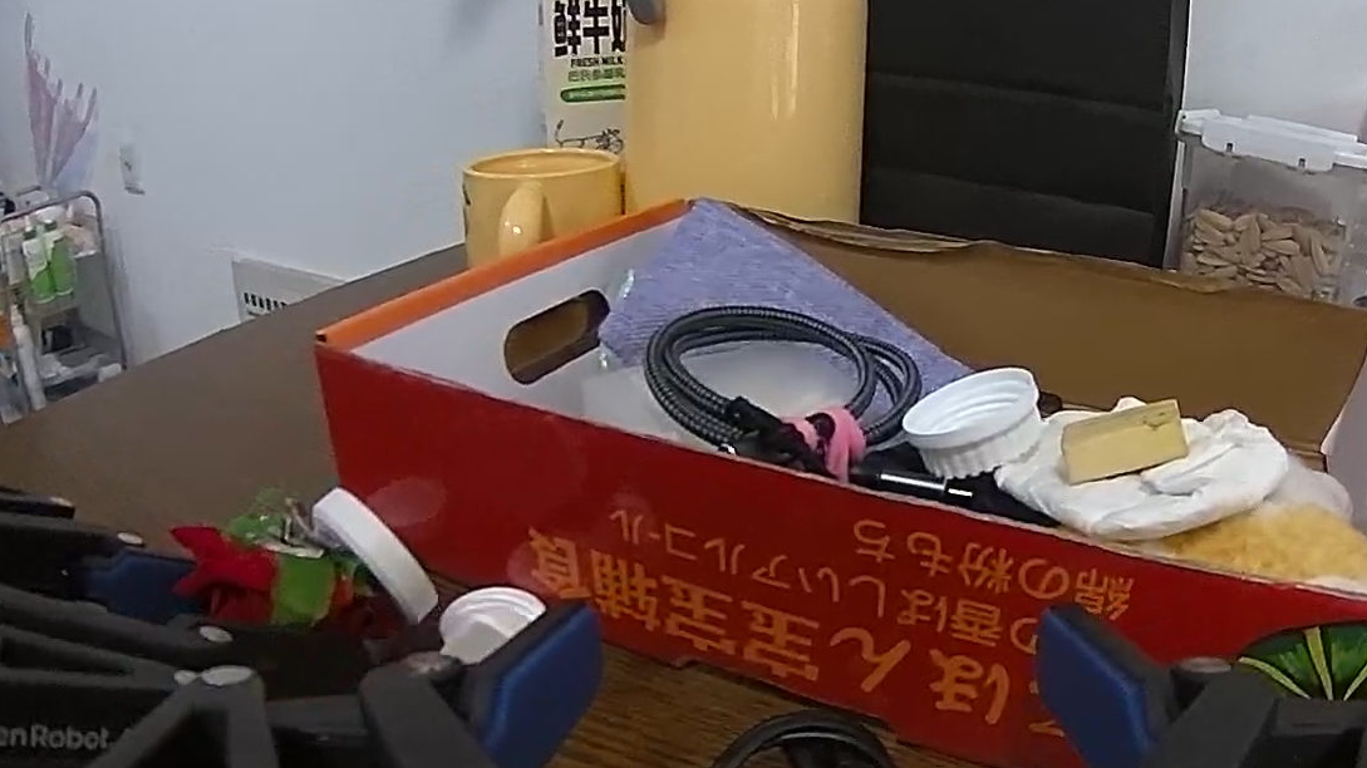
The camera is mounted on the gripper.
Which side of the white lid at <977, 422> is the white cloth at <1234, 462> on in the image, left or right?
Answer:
right
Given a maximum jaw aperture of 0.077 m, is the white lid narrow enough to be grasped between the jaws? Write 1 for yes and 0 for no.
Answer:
1
